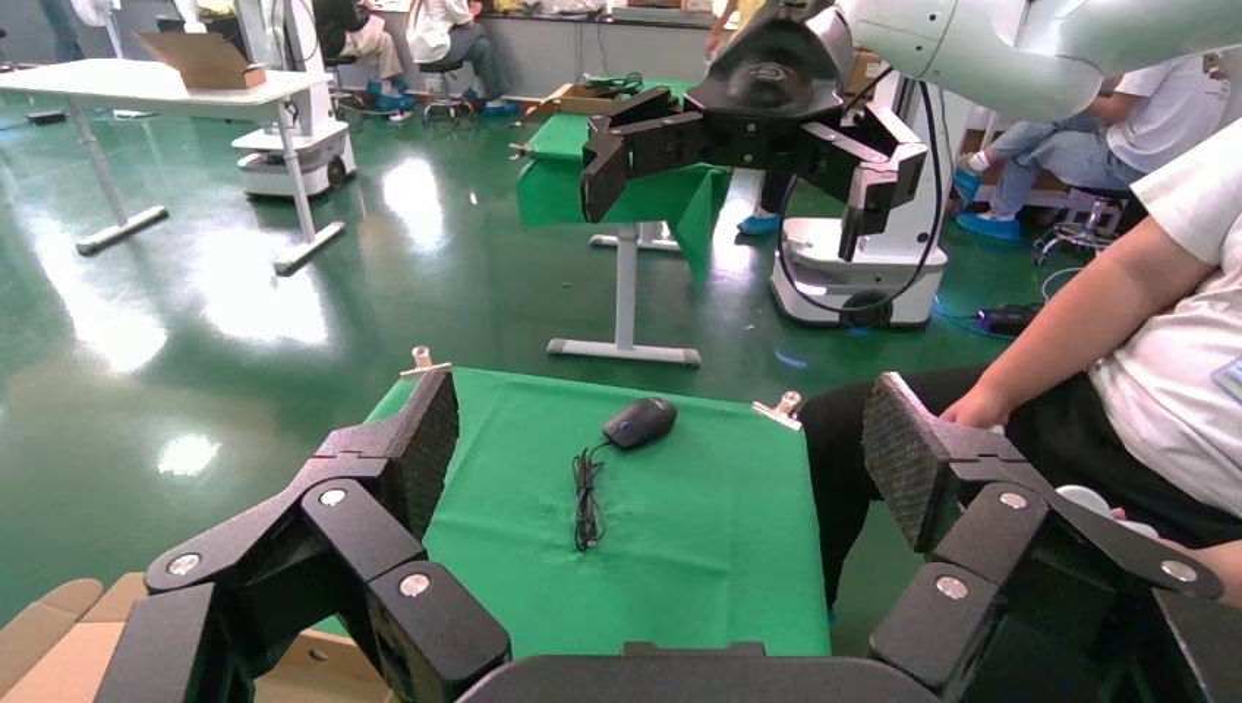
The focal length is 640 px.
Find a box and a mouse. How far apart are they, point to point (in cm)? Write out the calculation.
Box: at (204, 57), depth ≈ 231.4 cm
Mouse: at (640, 425), depth ≈ 81.4 cm
Difference in the image plane ≈ 196.0 cm
Depth difference = 231.4 - 81.4 = 150.0 cm
Distance = sqrt(difference in the image plane^2 + depth difference^2) = sqrt(196.0^2 + 150.0^2) = 246.8 cm
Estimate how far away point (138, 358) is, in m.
2.106
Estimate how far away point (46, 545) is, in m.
1.491
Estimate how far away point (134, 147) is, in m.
3.817
